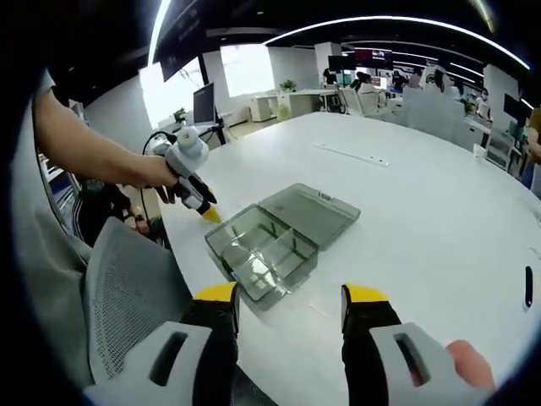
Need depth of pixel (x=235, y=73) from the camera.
About 3760 mm.
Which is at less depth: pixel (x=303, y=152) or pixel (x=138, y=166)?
Pixel (x=138, y=166).
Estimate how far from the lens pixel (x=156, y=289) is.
About 220 mm.
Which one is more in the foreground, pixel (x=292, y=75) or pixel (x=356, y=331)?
Pixel (x=356, y=331).
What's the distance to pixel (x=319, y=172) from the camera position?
About 488 mm.
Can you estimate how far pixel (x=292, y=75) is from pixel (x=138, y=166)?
About 6120 mm.
